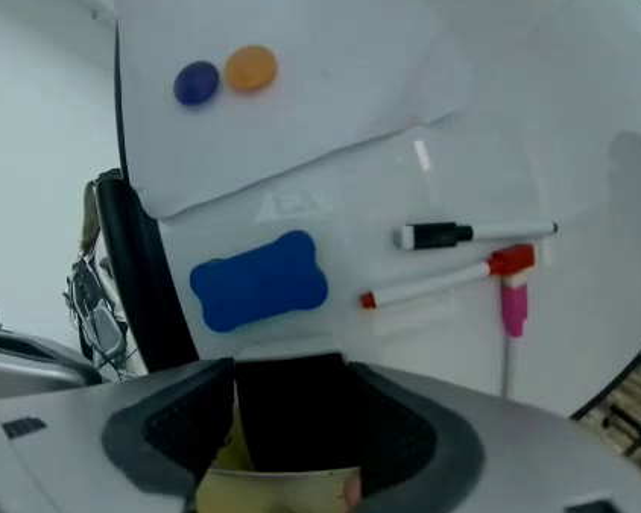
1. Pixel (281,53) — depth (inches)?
4.2 in.
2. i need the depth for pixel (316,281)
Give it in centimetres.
11.6 cm.
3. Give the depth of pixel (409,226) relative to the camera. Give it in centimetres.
11.6 cm.
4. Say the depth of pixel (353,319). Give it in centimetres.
12.7 cm.
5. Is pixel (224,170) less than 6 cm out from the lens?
No.
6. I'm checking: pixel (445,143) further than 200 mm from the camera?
No.
